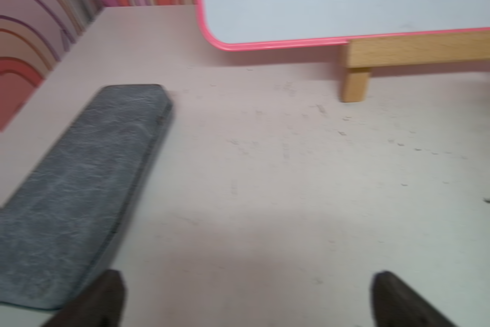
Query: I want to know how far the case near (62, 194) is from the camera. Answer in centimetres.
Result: about 16.2 centimetres
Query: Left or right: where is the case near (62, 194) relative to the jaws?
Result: left
